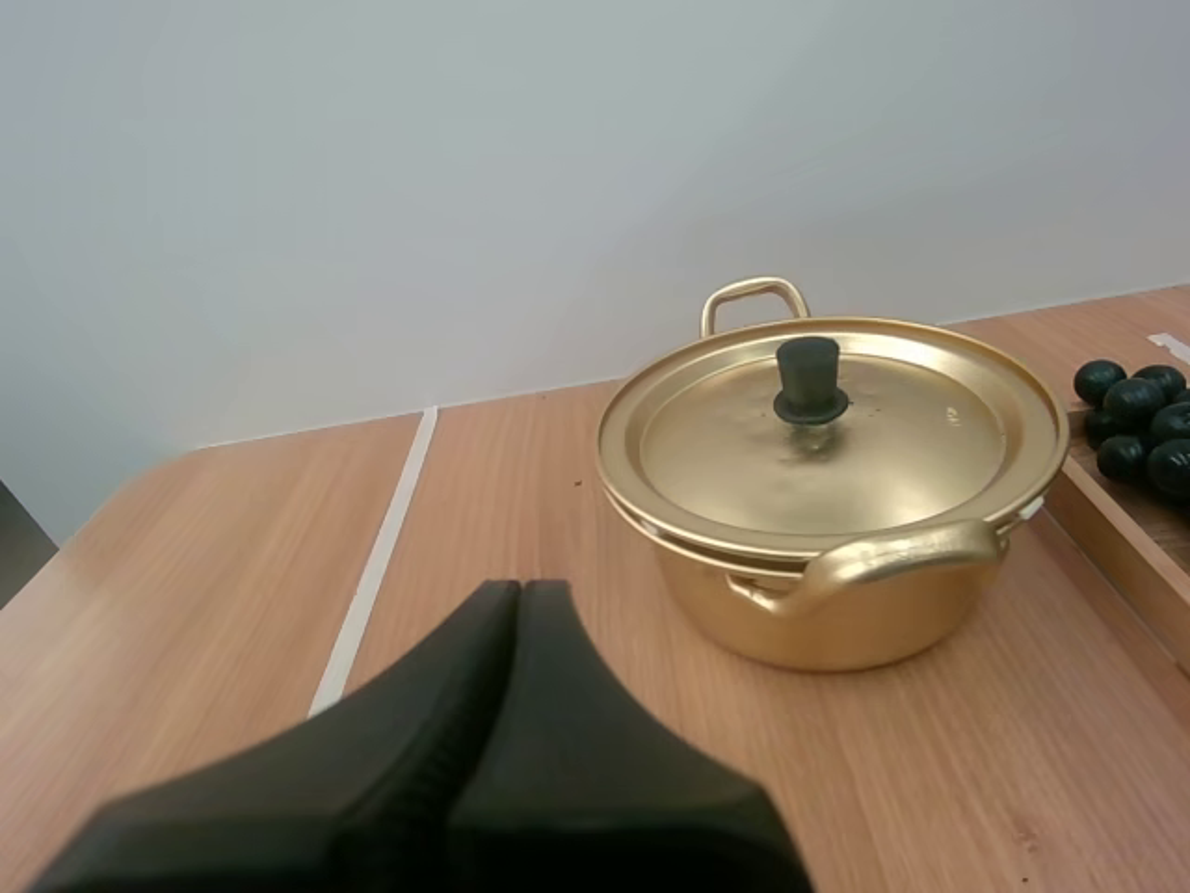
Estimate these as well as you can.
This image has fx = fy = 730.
**Question:** What's the minimum gripper opening that fits around the black knob, in millimeters?
**Answer:** 21

**Question:** Tell me how long the black knob is, end to end. Answer in millimeters.
**Answer:** 32

**Question:** How far back from the lens is the black knob, in millimeters?
**Answer:** 261

